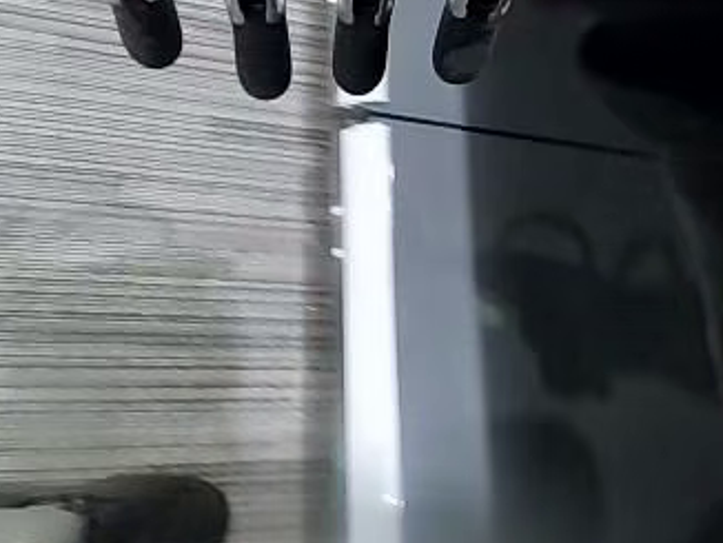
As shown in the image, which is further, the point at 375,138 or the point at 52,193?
the point at 52,193

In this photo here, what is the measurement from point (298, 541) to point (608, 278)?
30.9 cm

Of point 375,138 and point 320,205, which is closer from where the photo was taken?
point 375,138

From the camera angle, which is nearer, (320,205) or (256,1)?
(256,1)

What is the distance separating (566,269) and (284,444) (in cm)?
25.7

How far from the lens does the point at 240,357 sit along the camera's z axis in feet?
1.846

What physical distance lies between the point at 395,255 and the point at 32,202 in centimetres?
29.6

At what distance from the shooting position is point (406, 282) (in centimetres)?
46.2

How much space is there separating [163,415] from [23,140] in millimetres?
247

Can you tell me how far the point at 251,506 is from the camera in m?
0.549

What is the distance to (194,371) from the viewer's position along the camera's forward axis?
0.551 metres

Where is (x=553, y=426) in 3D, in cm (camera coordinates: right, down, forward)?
(12.6, 10.1, 47.4)

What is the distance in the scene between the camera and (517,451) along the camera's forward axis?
464 millimetres

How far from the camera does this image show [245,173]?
0.589 meters

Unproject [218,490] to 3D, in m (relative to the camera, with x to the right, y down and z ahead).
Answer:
(-0.110, 0.167, 0.543)

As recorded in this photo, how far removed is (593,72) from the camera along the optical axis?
0.218 ft

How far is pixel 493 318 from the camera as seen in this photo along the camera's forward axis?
47.7 centimetres

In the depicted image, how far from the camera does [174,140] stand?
57.7 cm

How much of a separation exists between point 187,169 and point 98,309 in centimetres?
13.5

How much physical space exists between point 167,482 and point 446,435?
0.733 ft

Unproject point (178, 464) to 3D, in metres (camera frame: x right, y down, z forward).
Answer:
(-0.140, 0.146, 0.538)

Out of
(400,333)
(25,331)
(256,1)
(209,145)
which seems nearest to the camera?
(256,1)

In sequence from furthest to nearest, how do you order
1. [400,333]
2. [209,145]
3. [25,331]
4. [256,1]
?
[209,145], [25,331], [400,333], [256,1]
